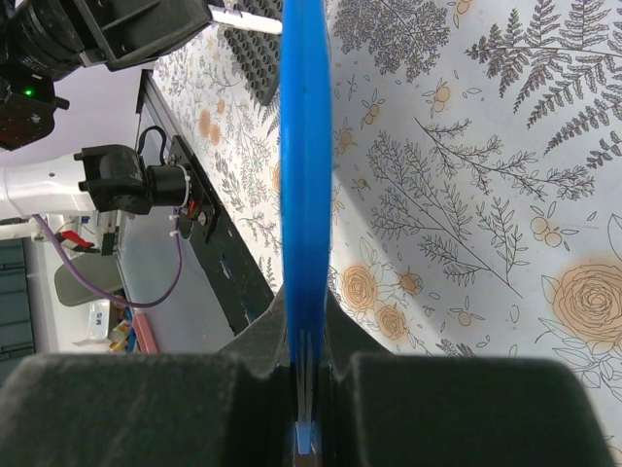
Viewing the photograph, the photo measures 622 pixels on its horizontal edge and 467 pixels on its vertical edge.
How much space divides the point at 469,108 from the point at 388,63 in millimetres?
80

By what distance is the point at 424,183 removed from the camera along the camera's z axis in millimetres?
268

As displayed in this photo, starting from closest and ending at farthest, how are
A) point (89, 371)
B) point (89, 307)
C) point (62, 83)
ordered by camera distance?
1. point (89, 371)
2. point (62, 83)
3. point (89, 307)

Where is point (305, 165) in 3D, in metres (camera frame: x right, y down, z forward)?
(-0.001, -0.012, 0.063)

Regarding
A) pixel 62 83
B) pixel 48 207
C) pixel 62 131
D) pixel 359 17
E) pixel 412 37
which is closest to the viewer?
pixel 412 37

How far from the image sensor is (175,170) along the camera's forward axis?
0.562 meters

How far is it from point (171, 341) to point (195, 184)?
347mm

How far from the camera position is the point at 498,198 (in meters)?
0.228

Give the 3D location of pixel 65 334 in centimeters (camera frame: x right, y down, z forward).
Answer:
(-157.4, 61.6, 241.8)

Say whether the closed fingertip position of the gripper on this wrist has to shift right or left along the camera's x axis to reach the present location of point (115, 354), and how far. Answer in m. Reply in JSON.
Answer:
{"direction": "left", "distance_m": 0.017}

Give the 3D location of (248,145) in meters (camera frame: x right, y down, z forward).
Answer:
(-0.075, -0.110, 0.454)

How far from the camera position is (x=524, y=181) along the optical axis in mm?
216

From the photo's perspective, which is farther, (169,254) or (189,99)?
(169,254)

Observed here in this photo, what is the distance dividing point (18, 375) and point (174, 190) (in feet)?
1.826

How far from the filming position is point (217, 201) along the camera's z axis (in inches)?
20.94

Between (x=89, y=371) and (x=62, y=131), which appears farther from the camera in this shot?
(x=62, y=131)

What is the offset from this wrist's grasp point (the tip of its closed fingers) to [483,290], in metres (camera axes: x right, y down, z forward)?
(0.110, 0.014, 0.090)

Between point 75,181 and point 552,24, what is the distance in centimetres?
51.1

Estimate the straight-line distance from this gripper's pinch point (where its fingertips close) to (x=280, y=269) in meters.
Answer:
0.272

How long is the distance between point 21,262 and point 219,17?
9.755ft

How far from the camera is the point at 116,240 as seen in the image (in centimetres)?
106.1

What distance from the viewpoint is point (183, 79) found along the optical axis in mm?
598

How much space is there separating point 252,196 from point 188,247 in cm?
23.3

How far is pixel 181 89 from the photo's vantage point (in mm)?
608

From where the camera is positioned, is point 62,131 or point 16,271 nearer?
point 62,131

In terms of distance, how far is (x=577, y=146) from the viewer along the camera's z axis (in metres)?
0.194

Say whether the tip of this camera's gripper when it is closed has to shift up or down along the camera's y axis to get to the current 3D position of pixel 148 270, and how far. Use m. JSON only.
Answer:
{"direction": "down", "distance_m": 0.053}
